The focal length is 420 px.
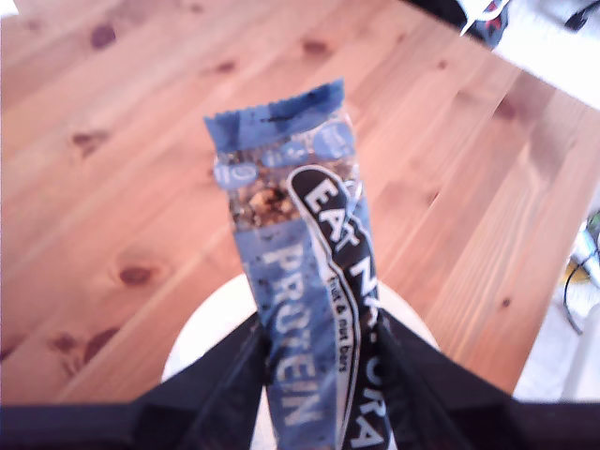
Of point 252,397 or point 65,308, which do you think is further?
point 65,308

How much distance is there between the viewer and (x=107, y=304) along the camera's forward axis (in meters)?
0.32

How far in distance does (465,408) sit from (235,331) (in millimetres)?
61

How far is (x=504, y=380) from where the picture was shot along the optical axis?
33.3 centimetres

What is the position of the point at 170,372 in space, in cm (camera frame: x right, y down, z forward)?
(-8.7, 9.1, 27.2)

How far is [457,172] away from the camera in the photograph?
1.407 feet

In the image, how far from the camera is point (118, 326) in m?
0.32

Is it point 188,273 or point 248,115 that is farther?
point 188,273

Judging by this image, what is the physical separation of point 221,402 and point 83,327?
0.893 ft

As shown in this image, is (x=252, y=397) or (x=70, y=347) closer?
(x=252, y=397)

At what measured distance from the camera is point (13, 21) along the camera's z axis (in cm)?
45.3

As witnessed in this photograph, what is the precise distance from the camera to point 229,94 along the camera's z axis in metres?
0.44

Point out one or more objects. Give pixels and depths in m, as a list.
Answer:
- snackbar (295,273): 0.114 m
- pale plate (211,327): 0.299 m

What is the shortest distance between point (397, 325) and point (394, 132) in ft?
1.18

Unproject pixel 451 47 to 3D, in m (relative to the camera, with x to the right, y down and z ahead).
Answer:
(0.176, -0.223, 0.519)

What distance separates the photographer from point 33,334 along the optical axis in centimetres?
30.6

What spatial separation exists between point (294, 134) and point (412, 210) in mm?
307

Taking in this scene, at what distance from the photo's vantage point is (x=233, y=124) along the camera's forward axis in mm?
112
